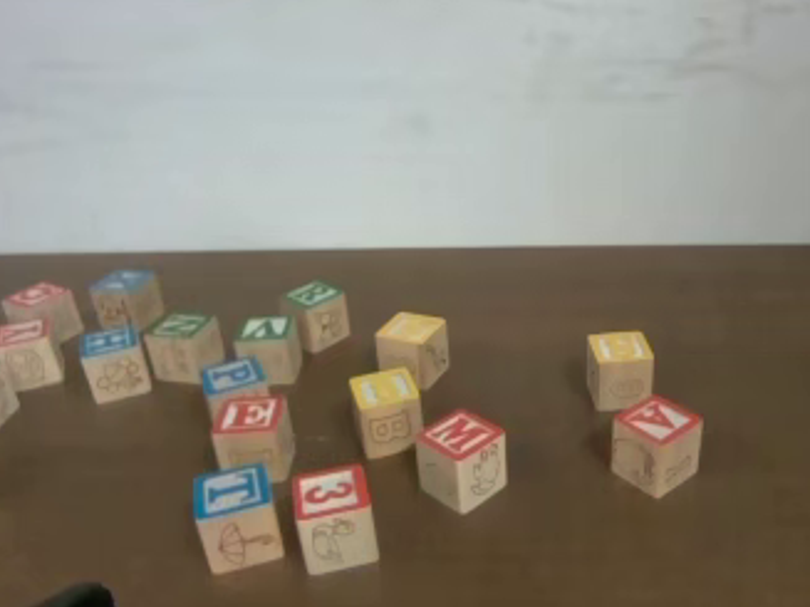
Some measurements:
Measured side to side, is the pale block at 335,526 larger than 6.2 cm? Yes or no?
no
